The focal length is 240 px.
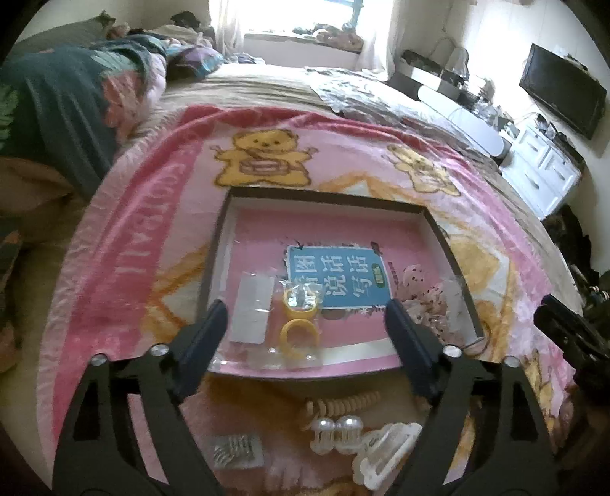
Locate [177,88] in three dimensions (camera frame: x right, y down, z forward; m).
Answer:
(-0.521, -0.637, 0.707)

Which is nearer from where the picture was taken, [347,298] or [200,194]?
[347,298]

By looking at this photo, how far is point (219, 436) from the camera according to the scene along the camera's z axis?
0.454 ft

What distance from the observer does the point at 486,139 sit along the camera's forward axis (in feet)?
4.03

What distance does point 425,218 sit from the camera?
13.33 inches

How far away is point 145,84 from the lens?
29.5 cm

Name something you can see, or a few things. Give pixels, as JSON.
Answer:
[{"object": "dark screen", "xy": [561, 90]}]

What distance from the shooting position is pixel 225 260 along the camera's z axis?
256mm

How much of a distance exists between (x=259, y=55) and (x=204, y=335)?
2.75 m

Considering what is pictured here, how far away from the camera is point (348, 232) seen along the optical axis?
0.32 metres

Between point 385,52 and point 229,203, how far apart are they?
2675 millimetres

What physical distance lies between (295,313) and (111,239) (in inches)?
10.53

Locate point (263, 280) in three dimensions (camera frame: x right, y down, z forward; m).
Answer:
(-0.041, 0.037, 0.230)

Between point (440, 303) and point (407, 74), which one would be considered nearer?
point (440, 303)

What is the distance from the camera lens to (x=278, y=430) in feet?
0.50

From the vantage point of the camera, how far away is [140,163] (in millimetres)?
327

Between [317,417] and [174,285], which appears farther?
[174,285]

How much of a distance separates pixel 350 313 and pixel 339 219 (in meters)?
0.14
